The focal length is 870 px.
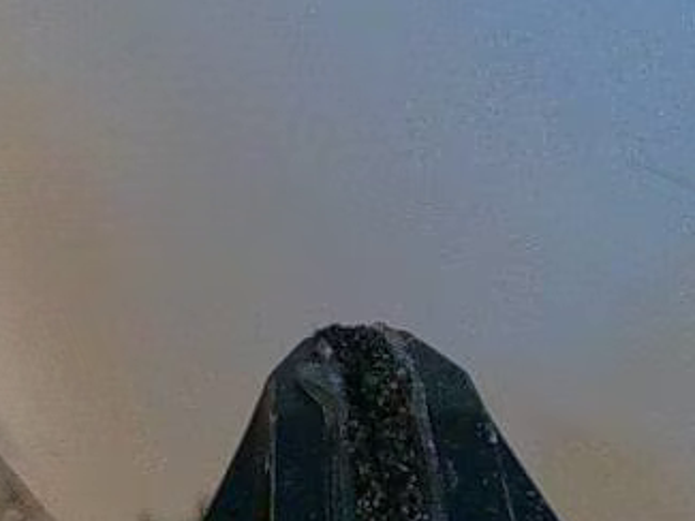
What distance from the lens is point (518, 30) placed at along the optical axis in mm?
153

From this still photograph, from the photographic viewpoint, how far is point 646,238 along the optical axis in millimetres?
155

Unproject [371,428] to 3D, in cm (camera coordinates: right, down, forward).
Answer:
(0.2, 1.6, 8.4)

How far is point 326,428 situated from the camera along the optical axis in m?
0.084

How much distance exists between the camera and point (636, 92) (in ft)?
0.469

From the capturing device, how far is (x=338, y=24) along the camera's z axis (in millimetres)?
184

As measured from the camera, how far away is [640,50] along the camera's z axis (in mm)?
139

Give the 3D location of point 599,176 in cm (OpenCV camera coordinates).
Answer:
(4.3, -1.4, 15.5)

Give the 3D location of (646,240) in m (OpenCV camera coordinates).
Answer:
(0.051, -0.003, 0.155)

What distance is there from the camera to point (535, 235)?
0.566 ft

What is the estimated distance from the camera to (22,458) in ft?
2.429

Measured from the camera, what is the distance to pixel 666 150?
144mm
